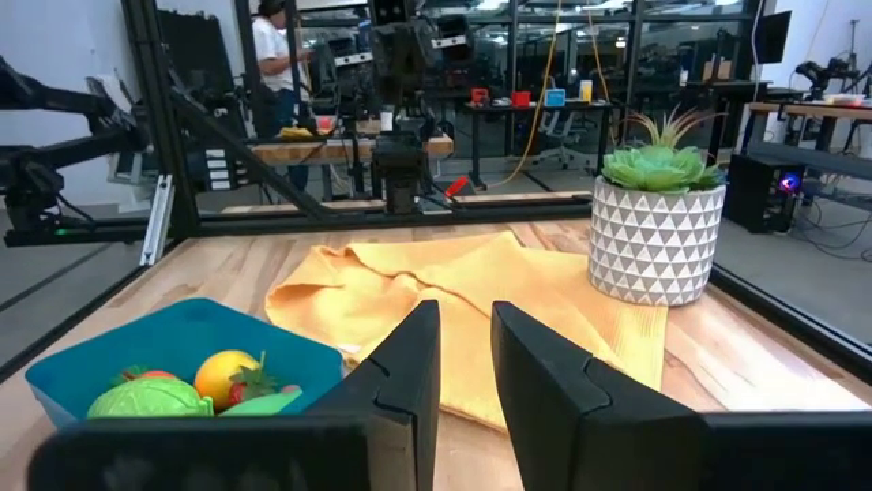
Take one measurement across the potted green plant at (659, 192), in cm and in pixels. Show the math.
Physical span ≈ 21.5 cm
Opposite edges: (651, 302), (665, 117)
Span in pixels = sqrt((665 - 651)^2 + (302 - 117)^2) = 186 px
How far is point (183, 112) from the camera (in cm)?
68.0
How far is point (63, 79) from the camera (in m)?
3.302
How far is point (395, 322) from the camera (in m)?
0.448
